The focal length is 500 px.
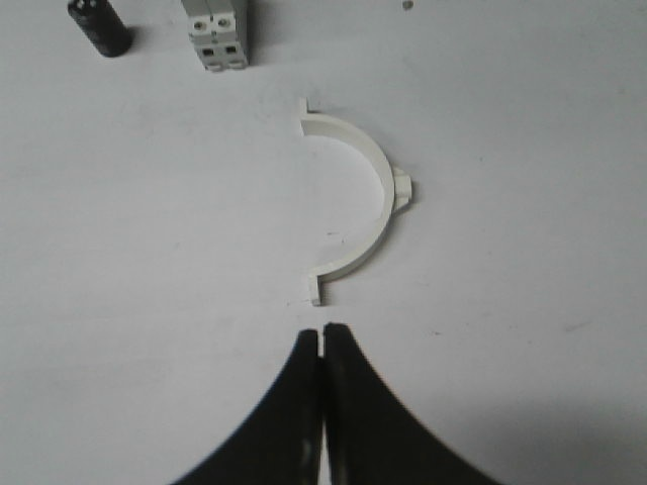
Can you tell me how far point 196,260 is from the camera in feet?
1.125

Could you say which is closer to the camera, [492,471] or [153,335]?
[492,471]

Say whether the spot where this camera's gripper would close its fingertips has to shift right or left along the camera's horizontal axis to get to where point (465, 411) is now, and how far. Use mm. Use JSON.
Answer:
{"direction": "right", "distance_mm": 82}

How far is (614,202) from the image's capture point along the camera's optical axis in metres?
0.331

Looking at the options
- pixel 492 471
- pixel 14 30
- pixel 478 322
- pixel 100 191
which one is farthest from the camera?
pixel 14 30

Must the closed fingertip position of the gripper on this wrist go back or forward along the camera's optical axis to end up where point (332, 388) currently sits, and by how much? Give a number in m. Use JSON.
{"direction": "back", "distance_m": 0.024}

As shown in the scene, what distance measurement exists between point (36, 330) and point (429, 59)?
13.41 inches

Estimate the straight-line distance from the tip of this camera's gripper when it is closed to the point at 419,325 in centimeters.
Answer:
20.7

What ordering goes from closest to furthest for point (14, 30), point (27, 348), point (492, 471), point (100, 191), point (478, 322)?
point (492, 471), point (478, 322), point (27, 348), point (100, 191), point (14, 30)

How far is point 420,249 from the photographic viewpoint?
1.087ft

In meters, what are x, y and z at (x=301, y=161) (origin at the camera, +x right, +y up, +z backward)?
(-0.013, 0.051, -0.363)

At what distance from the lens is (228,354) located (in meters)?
0.318

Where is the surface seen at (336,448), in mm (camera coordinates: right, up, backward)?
(3, -41, -94)

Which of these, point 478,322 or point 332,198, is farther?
point 332,198

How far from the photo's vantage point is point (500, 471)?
0.280m

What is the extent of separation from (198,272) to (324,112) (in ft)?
0.491

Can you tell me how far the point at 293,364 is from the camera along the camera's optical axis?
0.095 m

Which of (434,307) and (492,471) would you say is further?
(434,307)

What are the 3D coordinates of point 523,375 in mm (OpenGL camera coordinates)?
(120, -86, -297)

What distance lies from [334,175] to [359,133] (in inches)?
1.36

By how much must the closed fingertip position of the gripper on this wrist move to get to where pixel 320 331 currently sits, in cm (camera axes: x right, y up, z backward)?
(-0.2, -3.2, -20.0)

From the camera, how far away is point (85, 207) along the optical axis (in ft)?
1.196

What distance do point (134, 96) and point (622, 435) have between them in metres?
0.402

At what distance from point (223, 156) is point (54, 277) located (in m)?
0.145

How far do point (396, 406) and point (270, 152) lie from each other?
0.304 meters

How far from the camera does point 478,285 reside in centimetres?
31.9

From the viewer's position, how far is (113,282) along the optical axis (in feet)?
1.124
